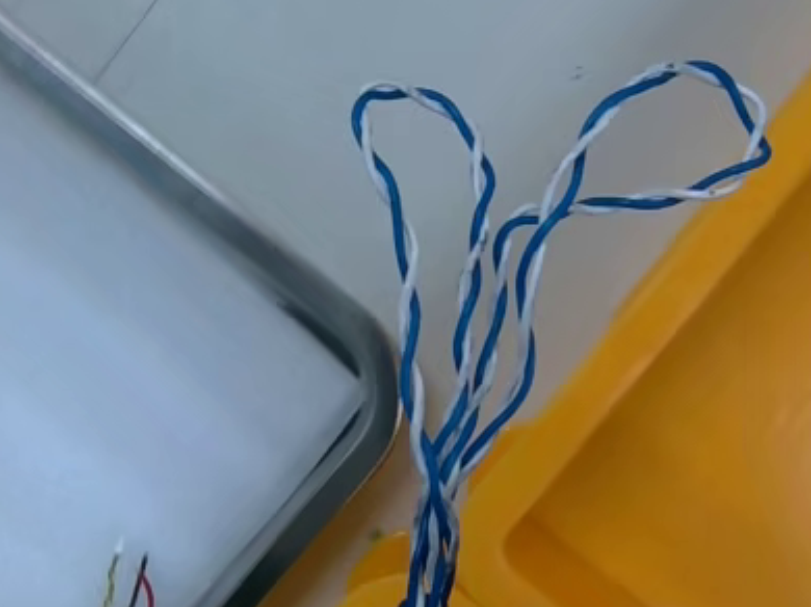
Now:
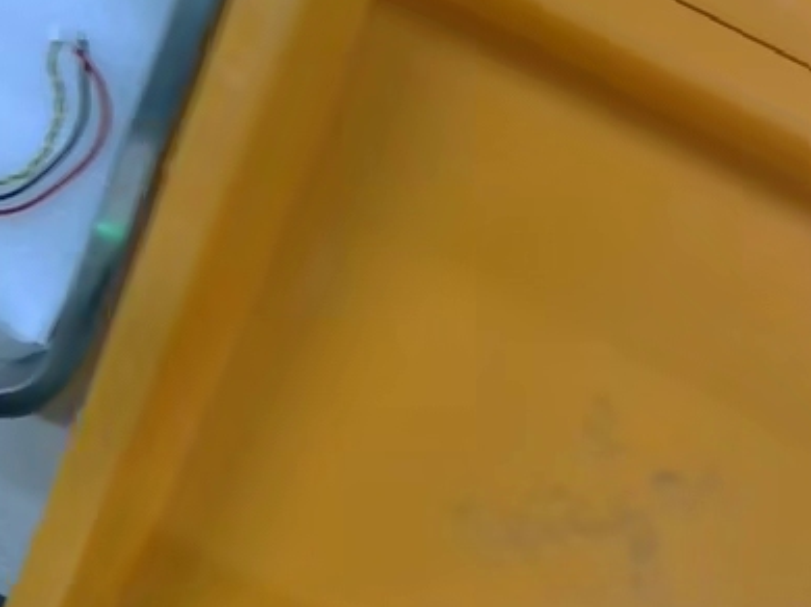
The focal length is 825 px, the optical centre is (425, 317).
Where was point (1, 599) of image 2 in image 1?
out of view
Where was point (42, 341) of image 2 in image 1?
out of view
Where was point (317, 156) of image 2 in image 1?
out of view
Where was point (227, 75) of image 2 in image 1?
out of view
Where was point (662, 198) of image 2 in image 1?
out of view
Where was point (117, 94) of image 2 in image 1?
out of view
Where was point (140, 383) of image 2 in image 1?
out of view
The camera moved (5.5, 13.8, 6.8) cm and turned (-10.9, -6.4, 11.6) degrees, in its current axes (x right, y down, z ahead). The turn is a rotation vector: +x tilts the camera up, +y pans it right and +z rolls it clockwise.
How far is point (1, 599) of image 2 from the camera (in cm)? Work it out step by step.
Same point in image 1: out of view, so can't triangulate
Estimated depth ≈ 33.3 cm
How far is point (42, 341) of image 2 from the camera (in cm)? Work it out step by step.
Same point in image 1: out of view, so can't triangulate
Estimated depth ≈ 29.9 cm
